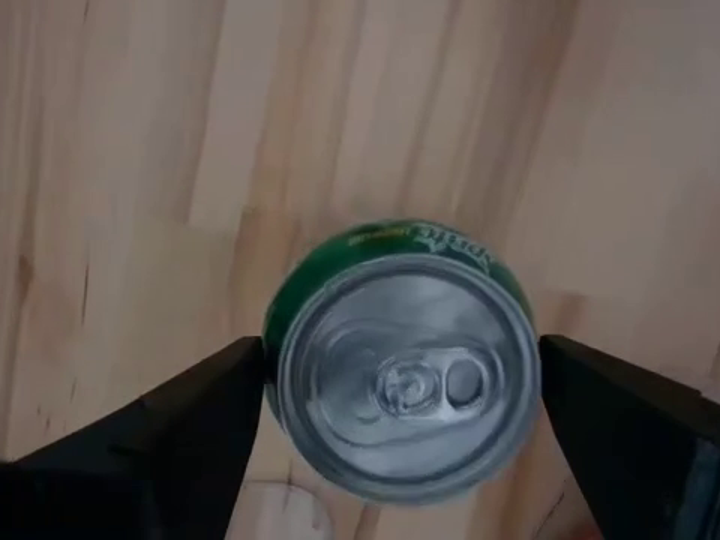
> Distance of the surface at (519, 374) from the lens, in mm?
Maybe 100 millimetres.
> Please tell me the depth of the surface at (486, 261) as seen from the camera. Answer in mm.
Roughly 101 millimetres from the viewpoint.
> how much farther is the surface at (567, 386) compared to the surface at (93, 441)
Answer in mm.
Just about 32 millimetres.
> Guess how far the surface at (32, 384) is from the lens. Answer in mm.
I'd say 222 millimetres.
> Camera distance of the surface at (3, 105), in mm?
Estimated at 202 millimetres.
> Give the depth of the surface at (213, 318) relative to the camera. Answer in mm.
Close to 220 millimetres.
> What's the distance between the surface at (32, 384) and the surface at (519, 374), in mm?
Approximately 225 millimetres.
